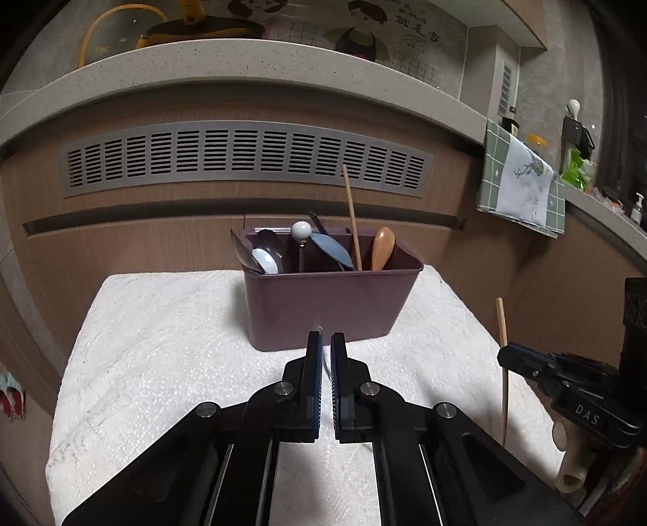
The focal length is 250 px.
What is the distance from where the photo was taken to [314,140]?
0.289 m

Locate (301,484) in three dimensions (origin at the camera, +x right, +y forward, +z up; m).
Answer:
(-0.018, 0.143, -0.166)

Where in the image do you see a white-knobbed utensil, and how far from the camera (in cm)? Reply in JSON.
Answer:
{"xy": [300, 232], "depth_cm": 24.5}

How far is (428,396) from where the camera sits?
0.762ft

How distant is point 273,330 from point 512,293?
834 mm

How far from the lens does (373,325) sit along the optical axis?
0.913 feet

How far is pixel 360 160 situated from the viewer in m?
0.323

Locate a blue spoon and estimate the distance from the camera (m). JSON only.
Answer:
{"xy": [332, 247], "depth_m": 0.241}

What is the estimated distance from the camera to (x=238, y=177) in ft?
0.942

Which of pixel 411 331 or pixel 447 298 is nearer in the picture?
pixel 411 331

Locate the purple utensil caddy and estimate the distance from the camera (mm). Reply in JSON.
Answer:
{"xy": [324, 308], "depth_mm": 236}

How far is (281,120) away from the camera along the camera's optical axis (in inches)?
10.36

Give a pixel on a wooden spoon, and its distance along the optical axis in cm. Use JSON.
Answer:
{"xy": [383, 247], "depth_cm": 28.6}

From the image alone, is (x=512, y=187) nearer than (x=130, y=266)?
No

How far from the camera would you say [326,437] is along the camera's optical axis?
0.184 metres

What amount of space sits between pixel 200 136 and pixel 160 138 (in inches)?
2.12

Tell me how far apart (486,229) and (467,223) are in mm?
83

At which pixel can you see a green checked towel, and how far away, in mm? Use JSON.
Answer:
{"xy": [522, 190], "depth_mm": 419}

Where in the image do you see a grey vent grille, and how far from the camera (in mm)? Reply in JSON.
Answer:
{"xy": [243, 158], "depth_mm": 275}

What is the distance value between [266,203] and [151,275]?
0.206 metres

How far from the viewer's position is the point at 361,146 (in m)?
0.311

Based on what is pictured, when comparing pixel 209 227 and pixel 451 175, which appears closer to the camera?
pixel 209 227

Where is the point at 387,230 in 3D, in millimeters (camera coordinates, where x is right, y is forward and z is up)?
(74, 289, 51)
